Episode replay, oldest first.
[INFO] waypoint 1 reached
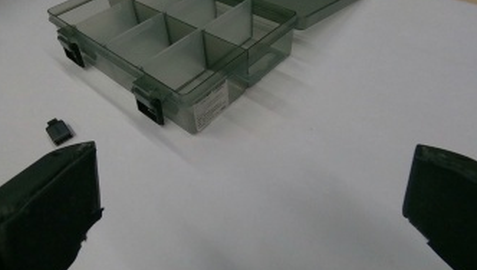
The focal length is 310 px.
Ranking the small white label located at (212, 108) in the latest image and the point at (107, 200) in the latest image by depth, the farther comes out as the small white label located at (212, 108) in the latest image.
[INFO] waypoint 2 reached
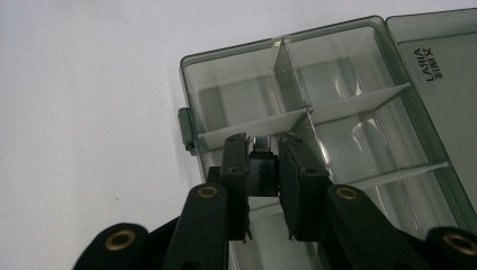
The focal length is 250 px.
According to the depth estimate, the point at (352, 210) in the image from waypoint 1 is 18.5cm from the camera.
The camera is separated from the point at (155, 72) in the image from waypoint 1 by 23.3cm.
